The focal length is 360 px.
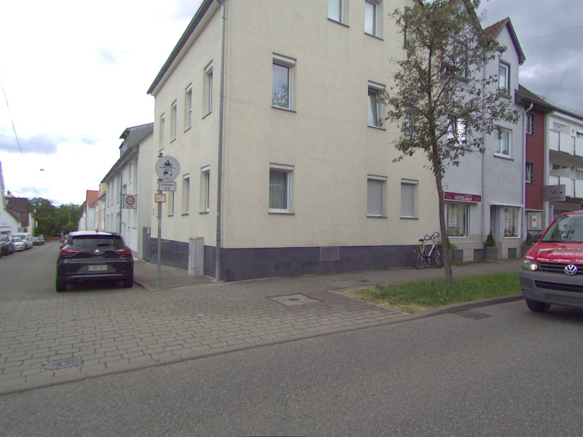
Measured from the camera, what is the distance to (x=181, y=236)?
12.6 metres

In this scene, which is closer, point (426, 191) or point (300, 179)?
point (300, 179)

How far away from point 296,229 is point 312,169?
183cm

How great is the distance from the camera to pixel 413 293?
7.84 metres

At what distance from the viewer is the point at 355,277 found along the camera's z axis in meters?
9.87

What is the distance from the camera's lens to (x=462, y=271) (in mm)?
11904

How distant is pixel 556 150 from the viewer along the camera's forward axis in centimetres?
2483

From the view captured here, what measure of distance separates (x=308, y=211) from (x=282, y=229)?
41.2 inches

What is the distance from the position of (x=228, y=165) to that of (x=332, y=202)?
11.7ft

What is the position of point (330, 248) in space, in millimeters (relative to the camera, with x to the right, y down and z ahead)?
(1199, 887, 11215)

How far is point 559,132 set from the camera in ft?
78.0

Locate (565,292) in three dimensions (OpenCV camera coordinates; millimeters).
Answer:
(4776, 1243, 6476)

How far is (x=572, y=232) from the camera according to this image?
8.13 metres

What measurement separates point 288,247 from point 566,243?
6240 millimetres

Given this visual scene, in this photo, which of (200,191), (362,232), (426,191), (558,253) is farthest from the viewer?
(426,191)

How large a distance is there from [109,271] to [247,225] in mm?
3547

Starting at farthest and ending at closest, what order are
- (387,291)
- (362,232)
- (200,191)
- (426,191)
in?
1. (426,191)
2. (362,232)
3. (200,191)
4. (387,291)

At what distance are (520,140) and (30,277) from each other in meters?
21.4

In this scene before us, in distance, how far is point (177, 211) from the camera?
13.0 meters

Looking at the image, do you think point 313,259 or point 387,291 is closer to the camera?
point 387,291

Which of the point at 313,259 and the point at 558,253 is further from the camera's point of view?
the point at 313,259

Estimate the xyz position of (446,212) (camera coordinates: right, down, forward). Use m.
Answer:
(6.53, -0.24, 15.42)

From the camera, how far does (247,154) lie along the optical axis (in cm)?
966
